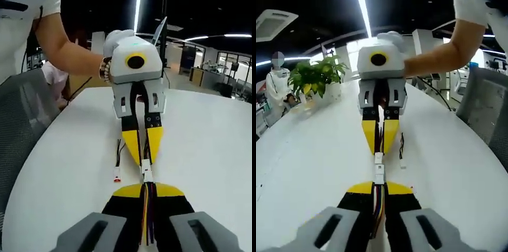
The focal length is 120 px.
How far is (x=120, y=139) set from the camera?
255 millimetres

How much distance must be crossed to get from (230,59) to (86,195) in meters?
6.873

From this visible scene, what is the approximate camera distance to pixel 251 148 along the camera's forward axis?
203 millimetres

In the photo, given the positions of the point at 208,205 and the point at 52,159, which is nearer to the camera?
the point at 208,205

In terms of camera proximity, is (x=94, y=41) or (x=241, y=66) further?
(x=94, y=41)

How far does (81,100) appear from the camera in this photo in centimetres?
45.0

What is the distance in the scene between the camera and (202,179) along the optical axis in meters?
0.160

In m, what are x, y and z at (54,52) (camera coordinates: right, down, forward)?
(-0.212, -0.205, 0.264)

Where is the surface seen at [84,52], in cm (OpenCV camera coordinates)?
(-11.1, -18.2, 26.4)

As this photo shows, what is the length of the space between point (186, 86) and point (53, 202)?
170.64 inches

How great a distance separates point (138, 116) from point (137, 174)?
0.187 m

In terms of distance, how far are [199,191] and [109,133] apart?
0.209m

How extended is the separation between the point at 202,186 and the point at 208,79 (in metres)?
4.871

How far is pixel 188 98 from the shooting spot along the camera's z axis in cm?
49.5

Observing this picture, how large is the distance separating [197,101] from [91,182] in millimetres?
509

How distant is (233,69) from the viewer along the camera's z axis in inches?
111.71

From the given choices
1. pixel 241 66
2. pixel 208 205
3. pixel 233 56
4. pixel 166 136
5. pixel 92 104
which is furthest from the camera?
pixel 233 56

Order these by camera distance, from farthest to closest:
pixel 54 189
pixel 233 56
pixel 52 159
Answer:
pixel 233 56, pixel 52 159, pixel 54 189

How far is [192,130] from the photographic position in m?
0.283

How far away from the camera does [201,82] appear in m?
3.767

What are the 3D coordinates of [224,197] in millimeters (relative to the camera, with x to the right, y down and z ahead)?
(146, 112, 122)

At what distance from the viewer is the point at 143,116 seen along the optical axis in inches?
13.36
